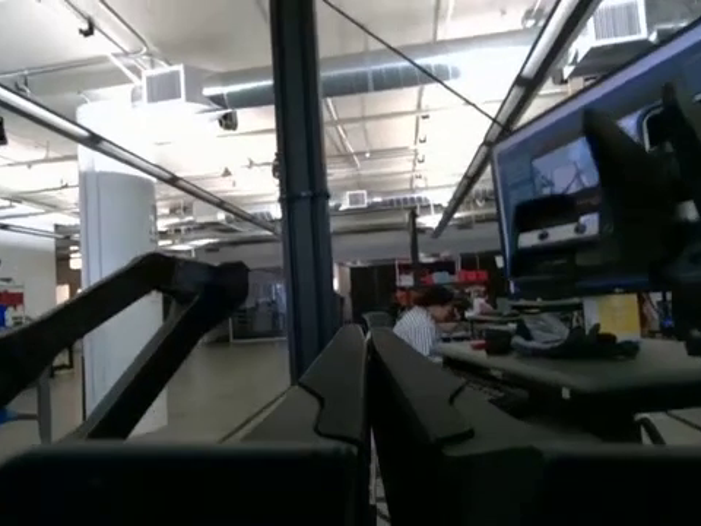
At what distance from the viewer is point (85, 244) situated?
3359 mm

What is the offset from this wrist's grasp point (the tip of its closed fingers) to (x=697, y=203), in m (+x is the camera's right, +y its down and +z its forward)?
(0.147, -0.045, 0.106)

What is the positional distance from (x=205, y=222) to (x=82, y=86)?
176.6 centimetres

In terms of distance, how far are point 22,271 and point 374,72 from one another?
4.066 m

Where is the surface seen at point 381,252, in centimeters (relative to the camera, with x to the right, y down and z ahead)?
(32.5, -11.7, 511.1)

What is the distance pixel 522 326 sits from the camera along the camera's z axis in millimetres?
1050

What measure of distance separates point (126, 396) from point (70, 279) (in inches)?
203.41

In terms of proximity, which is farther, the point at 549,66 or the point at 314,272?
the point at 549,66

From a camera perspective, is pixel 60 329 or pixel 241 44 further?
pixel 241 44

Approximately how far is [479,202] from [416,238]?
78.3 cm

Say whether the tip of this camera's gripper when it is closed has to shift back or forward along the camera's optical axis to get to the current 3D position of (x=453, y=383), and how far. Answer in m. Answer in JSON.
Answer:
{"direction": "back", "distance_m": 0.033}

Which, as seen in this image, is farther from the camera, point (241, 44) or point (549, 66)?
point (241, 44)

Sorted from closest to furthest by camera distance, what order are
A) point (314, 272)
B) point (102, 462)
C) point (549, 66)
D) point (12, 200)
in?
point (102, 462) → point (314, 272) → point (549, 66) → point (12, 200)

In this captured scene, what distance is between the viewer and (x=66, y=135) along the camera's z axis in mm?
2905

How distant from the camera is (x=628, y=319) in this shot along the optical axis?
1030 mm

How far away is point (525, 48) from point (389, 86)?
36.14 inches

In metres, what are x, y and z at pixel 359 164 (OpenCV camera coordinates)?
(0.095, -1.077, 5.221)

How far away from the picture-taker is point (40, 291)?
15.605 feet

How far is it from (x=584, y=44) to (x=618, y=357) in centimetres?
286.8

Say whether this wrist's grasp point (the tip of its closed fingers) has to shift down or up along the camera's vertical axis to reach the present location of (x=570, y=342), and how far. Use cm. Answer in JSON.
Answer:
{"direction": "down", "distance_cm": 12.9}

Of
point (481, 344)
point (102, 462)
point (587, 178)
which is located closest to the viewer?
point (102, 462)

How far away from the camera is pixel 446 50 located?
3.281 m

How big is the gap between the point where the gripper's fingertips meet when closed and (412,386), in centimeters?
3.4

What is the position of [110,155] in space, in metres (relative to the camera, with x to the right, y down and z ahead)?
(-1.745, -0.779, 3.339)

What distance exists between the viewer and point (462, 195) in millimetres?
4967

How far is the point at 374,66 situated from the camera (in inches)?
131.62

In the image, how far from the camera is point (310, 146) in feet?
1.320
